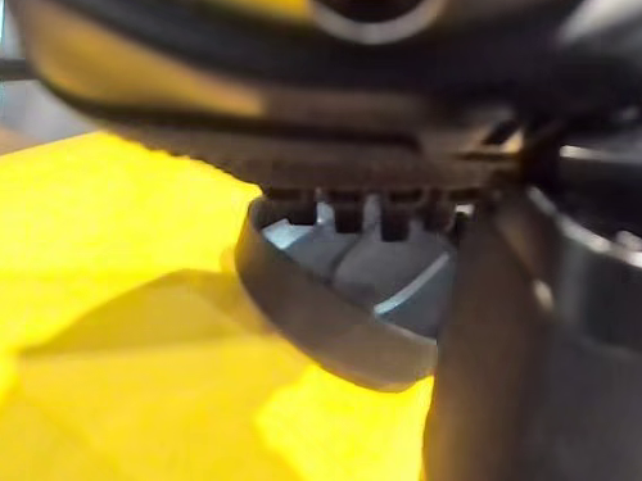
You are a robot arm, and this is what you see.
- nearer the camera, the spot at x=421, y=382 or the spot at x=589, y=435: The spot at x=589, y=435.
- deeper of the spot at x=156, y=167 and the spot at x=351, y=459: The spot at x=156, y=167.
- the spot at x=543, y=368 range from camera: 4.5 cm.
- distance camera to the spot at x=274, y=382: 16.3 cm.
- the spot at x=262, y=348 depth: 17.5 cm.
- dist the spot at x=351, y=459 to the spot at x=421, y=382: 5.3 cm.
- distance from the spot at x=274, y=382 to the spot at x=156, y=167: 18.4 cm.
